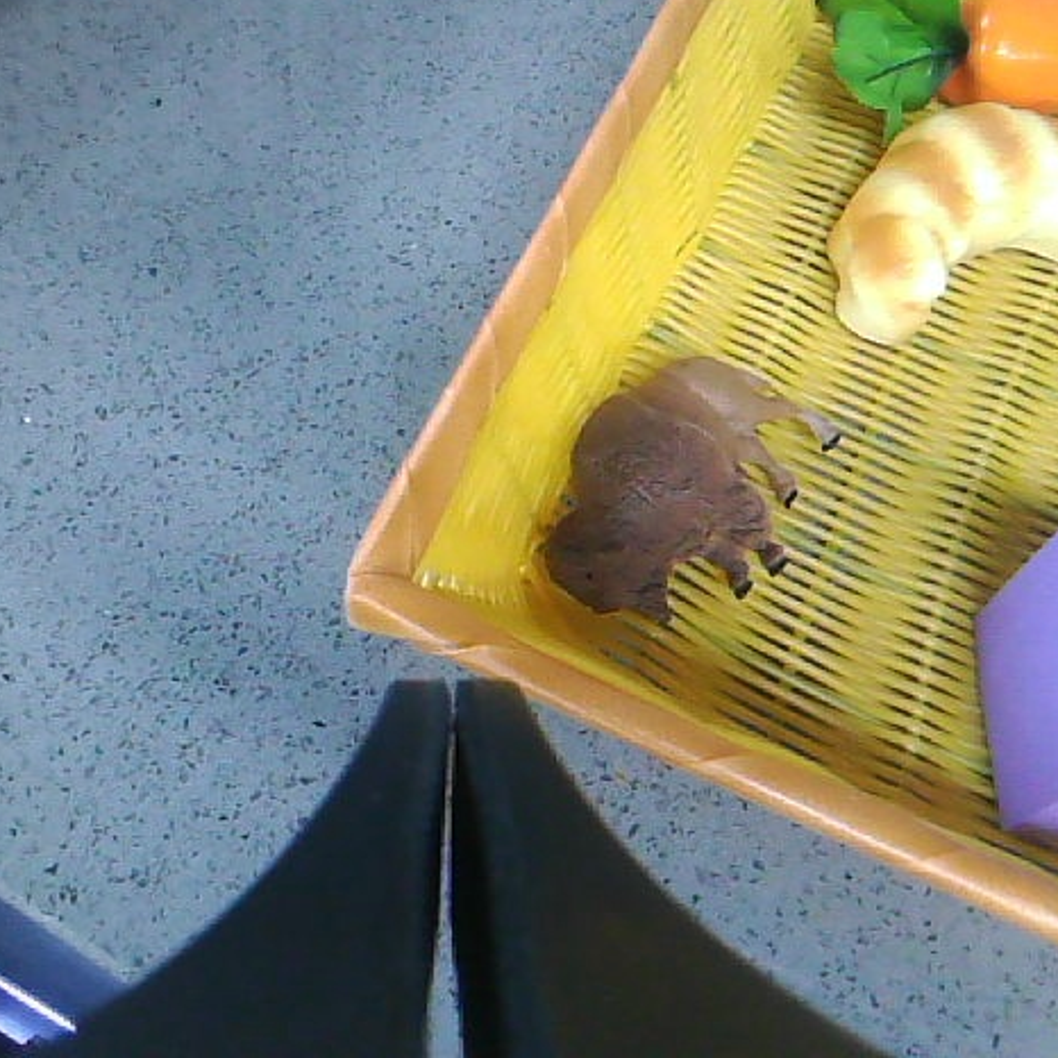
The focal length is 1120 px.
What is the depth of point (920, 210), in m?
0.341
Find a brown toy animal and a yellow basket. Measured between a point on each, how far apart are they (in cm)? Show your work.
Brown toy animal: pixel (664, 491), depth ≈ 28.8 cm
Yellow basket: pixel (818, 695), depth ≈ 29.9 cm
Gap in the image plane ≈ 6.9 cm
Depth gap = 29.9 - 28.8 = 1.1 cm
Straight-line distance = sqrt(gap in the image plane^2 + depth gap^2) = sqrt(6.9^2 + 1.1^2) = 7.0 cm
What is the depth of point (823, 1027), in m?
0.060
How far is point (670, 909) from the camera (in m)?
0.074
